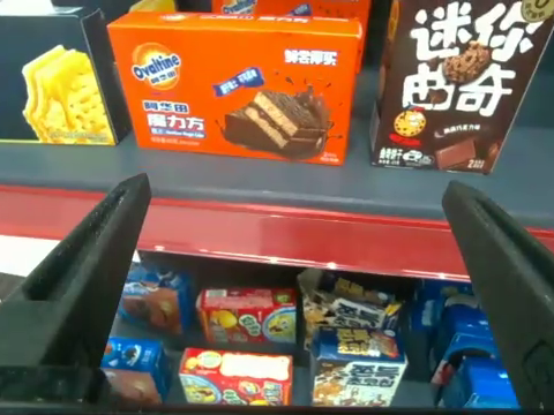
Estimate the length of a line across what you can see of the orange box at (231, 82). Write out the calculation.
Physical span ≈ 17.1 cm
Endpoints: (121, 73), (351, 93)
Span in pixels = √((351 - 121)² + (93 - 73)²) = 231 px
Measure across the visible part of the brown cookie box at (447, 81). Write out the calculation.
Physical span ≈ 9.4 cm
Endpoints: (381, 76), (527, 87)
Span in pixels = √((527 - 381)² + (87 - 76)²) = 146 px
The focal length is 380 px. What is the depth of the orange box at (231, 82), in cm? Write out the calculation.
Depth = focal length × physical span / span in pixels = 380 × 17.1 / 231 = 28.1 cm
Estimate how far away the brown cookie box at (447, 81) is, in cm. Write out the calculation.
Depth = focal length × physical span / span in pixels = 380 × 9.4 / 146 = 24.5 cm
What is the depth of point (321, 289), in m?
0.556
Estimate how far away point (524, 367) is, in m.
0.084
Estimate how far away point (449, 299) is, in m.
0.582
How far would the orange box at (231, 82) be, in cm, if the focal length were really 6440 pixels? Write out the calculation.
Depth = focal length × physical span / span in pixels = 6440 × 17.1 / 231 = 476.7 cm
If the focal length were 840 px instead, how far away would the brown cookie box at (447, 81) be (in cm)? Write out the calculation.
Depth = focal length × physical span / span in pixels = 840 × 9.4 / 146 = 54.1 cm
